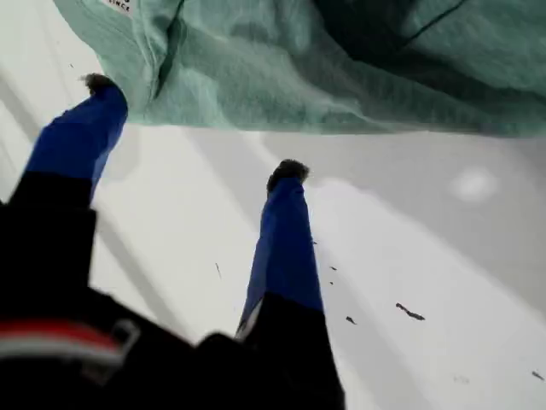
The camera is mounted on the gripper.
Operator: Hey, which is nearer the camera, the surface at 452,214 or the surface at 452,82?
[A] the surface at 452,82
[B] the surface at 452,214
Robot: A
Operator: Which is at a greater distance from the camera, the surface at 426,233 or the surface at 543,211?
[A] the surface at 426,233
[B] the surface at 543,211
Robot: A
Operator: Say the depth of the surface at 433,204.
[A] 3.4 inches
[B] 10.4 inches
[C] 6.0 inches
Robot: C
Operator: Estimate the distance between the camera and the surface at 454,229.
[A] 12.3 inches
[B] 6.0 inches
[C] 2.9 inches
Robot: B
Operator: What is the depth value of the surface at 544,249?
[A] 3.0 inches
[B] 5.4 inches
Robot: B
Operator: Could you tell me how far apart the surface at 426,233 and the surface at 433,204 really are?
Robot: 0.5 inches
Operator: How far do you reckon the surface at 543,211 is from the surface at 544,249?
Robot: 0.5 inches
